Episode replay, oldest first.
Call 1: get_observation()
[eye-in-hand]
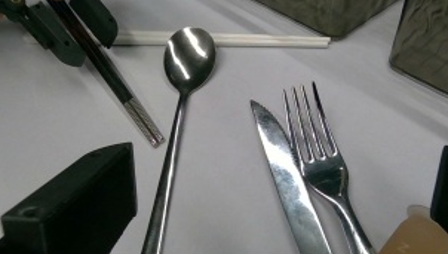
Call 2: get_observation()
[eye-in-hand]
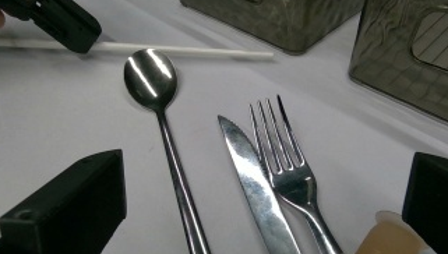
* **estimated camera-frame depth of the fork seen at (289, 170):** 6 inches
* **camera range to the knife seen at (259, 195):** 6 inches
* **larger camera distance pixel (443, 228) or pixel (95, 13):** Pixel (95, 13)
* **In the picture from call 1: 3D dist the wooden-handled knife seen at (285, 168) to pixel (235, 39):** 5 inches
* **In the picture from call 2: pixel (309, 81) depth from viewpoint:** 8 inches
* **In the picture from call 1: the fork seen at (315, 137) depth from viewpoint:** 7 inches
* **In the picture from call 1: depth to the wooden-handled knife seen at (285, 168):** 6 inches
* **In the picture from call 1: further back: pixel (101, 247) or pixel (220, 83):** Pixel (220, 83)
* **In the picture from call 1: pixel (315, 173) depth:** 6 inches
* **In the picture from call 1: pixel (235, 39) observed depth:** 10 inches
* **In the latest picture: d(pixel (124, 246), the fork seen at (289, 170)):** 4 inches
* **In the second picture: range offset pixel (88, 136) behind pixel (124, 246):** 2 inches
